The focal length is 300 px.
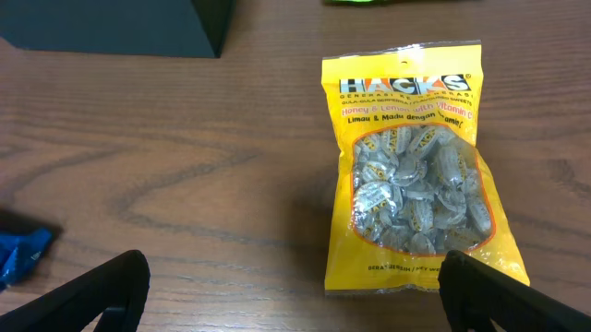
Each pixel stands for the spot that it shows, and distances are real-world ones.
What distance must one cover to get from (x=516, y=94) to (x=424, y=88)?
8.1 cm

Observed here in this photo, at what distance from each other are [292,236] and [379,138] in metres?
0.086

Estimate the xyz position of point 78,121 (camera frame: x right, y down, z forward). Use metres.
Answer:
(-0.180, -0.037, 0.251)

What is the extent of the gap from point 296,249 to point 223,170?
80mm

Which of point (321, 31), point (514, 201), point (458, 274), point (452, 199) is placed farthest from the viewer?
point (321, 31)

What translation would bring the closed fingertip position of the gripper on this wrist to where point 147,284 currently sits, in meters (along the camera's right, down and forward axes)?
(-0.047, 0.004, 0.002)

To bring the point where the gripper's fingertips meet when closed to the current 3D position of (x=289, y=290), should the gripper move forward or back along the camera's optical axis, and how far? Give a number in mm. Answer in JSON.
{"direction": "forward", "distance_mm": 95}

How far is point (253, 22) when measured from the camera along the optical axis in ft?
0.908

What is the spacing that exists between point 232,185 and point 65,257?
0.415 ft

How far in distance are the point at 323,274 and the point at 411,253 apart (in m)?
0.056

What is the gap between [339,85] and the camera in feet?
0.719

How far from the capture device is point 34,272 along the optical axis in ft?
0.677

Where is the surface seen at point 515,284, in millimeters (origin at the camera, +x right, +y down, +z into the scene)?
(52, 28, 69)

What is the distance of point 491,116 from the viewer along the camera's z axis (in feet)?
0.732

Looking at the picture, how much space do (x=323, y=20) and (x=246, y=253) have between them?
0.211 meters

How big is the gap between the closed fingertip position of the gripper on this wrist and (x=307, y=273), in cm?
10.4

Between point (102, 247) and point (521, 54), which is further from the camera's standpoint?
point (521, 54)

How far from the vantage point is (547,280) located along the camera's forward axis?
18.0 centimetres

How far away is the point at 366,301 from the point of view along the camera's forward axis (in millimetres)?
184

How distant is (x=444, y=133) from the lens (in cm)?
18.1

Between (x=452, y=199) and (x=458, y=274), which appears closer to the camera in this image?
(x=458, y=274)

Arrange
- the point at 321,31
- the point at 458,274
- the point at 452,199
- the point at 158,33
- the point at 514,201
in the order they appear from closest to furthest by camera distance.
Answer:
1. the point at 458,274
2. the point at 452,199
3. the point at 514,201
4. the point at 158,33
5. the point at 321,31

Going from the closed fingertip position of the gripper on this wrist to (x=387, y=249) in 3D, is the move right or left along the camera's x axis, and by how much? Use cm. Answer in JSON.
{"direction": "right", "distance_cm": 5.5}

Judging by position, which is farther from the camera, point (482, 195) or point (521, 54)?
point (521, 54)

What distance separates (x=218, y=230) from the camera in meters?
0.207

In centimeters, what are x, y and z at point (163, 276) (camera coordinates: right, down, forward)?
(-8.6, 7.4, 19.9)

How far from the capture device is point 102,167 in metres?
0.233
